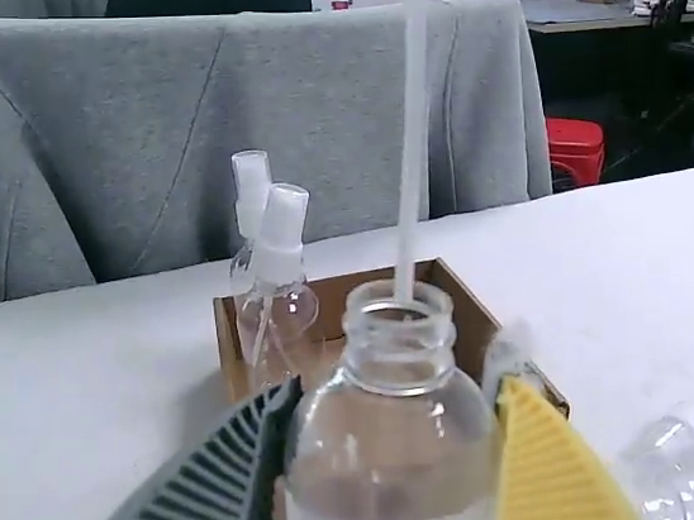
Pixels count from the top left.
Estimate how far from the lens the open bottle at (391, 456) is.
About 0.107m.
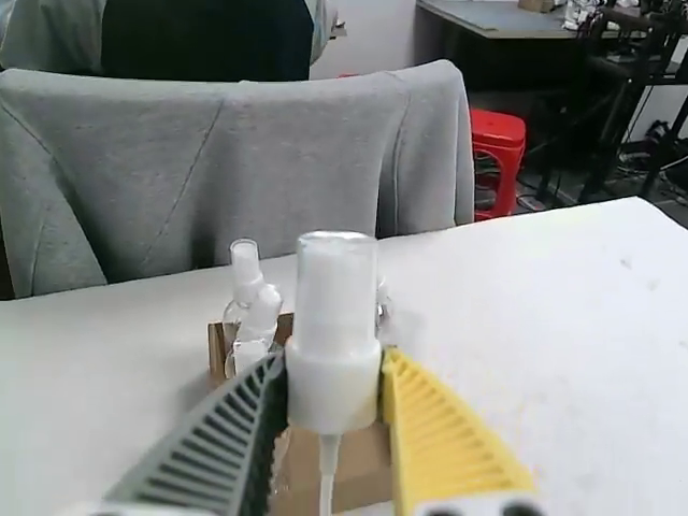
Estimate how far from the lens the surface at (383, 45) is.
About 2.023m.
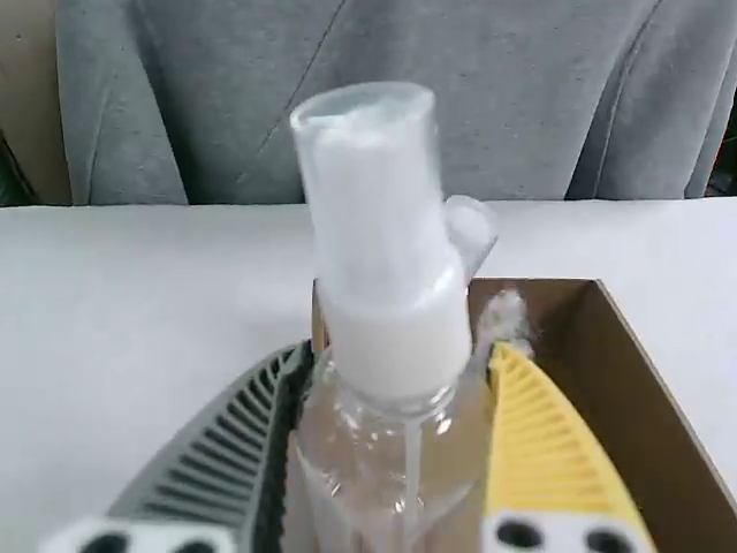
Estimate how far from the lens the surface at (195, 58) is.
About 0.322m.
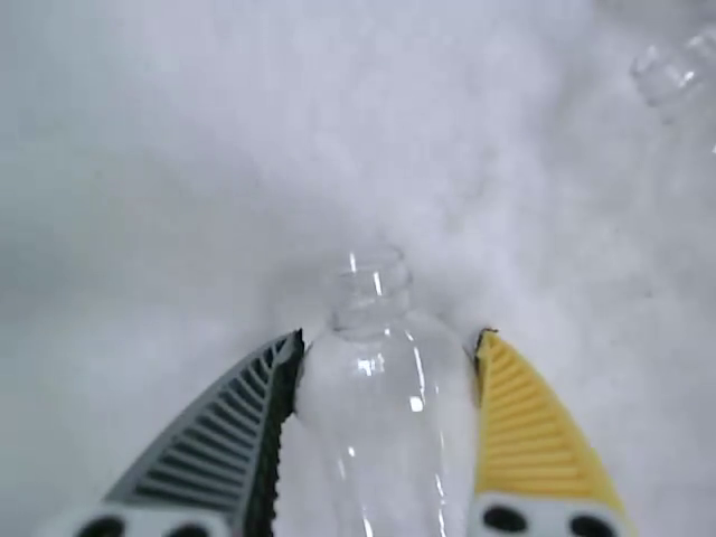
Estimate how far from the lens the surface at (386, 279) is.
About 0.128m.
